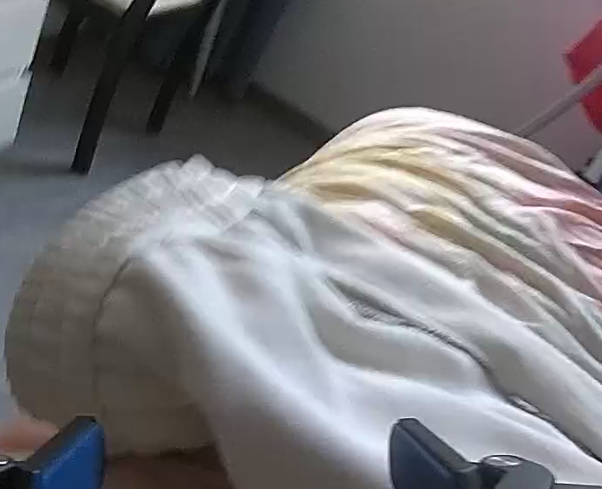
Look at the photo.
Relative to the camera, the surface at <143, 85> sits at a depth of 6.2 feet.
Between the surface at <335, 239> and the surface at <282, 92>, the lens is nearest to the surface at <335, 239>.
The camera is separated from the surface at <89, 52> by 6.2 feet.
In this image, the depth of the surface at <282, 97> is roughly 6.8 feet.
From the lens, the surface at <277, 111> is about 6.9 feet away.
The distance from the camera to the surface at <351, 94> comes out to 6.5 feet.
